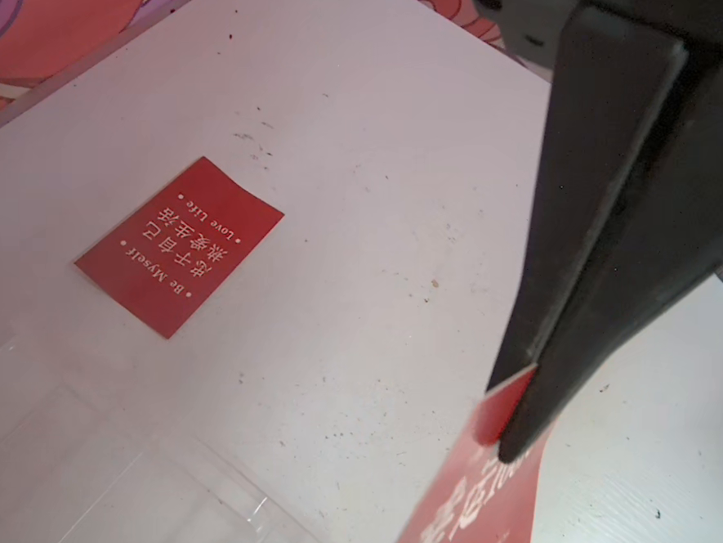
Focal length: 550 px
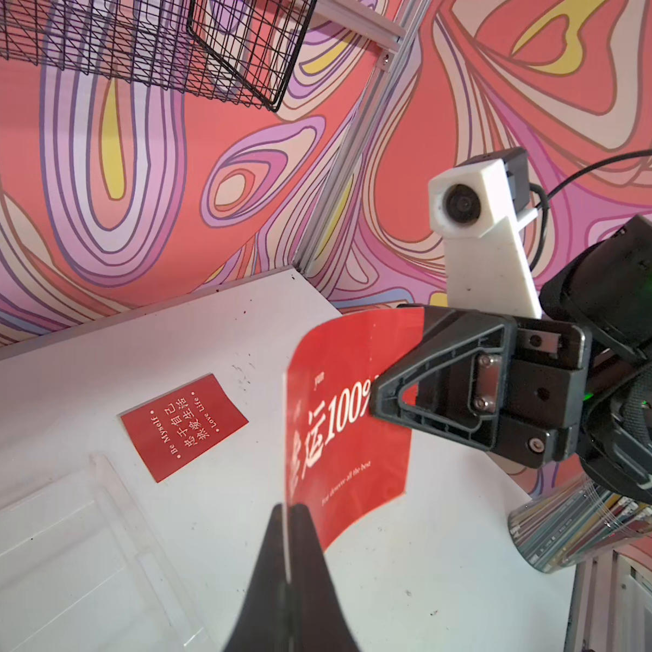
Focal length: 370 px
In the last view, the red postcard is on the left.
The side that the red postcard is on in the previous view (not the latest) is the left.
